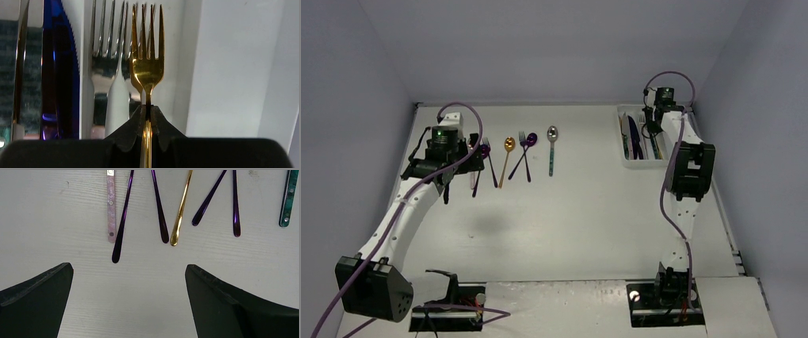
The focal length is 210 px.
The crossed purple fork at [234, 180], left or right of the fingertips, and how much? The side-to-side move that centers the gripper on the crossed purple fork at [234, 180] is 6.1 inches right.
Moving forward 4 inches along where it's aimed, does the hand stay short of the teal-handled spoon at [290, 185]? Answer yes or no. Yes.
So is the gold spoon at [188, 180] left of the fingers, or right of them? In this image, the gold spoon at [188, 180] sits on the gripper's right.
How far away from the fingertips is the pink-handled silver spoon at [110, 191]? The distance from the fingertips to the pink-handled silver spoon at [110, 191] is 7.7 inches.
How far must the fingertips go to be at the purple spoon at [128, 191]? The purple spoon at [128, 191] is located 7.7 inches from the end effector's fingertips.
What's the camera's distance to the crossed purple fork at [234, 180]? From the viewpoint of this photo, the crossed purple fork at [234, 180] is 13.0 inches away.
The gripper needs to line up with the teal-handled spoon at [290, 185]; what side-to-side move does that take? The left-right offset of the teal-handled spoon at [290, 185] with respect to the end effector is 9.6 inches right.
gripper pushed 12 inches where it points... still short of the gold spoon at [188, 180]? Answer yes or no. No.
